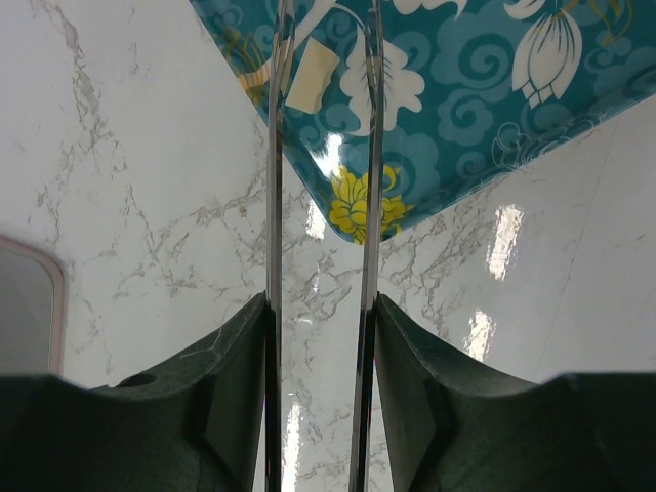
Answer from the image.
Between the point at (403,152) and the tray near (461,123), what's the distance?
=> 1.3 inches
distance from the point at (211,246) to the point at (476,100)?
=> 7.4 inches
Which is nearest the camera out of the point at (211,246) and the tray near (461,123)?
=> the tray near (461,123)
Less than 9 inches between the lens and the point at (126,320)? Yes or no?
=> no
